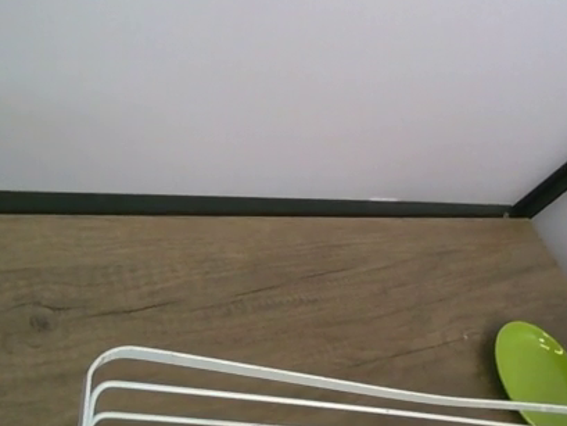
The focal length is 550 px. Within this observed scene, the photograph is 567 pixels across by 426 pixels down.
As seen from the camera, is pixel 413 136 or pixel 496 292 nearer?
pixel 413 136

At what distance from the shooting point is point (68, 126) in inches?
16.82

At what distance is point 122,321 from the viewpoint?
1.341ft

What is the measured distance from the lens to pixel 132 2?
0.365 meters

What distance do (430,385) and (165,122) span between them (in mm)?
346

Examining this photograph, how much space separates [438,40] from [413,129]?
12.3 centimetres

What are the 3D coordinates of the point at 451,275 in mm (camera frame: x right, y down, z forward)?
(206, 76, 649)

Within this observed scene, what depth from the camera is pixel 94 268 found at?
0.427 meters

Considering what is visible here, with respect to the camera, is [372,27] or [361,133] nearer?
[372,27]

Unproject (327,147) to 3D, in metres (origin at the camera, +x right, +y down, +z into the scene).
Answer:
(0.047, -0.067, 0.570)

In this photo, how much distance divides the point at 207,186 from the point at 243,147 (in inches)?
2.29

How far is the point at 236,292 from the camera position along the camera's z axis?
0.476 metres

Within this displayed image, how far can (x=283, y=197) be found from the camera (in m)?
0.613

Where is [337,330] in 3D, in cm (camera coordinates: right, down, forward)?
(5.1, 11.1, 50.4)

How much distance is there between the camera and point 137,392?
0.379 m

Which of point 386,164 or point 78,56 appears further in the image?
point 386,164

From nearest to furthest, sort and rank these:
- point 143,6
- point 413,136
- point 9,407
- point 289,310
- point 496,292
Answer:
point 9,407 → point 143,6 → point 289,310 → point 413,136 → point 496,292

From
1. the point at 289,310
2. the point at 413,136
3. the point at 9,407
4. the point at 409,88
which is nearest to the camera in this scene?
the point at 9,407

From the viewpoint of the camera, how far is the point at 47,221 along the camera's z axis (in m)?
0.434

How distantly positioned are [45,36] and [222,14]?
115 millimetres

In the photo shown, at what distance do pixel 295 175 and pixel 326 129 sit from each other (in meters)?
0.068

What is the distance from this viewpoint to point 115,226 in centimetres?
46.2

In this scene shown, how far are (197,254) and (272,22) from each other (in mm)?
200
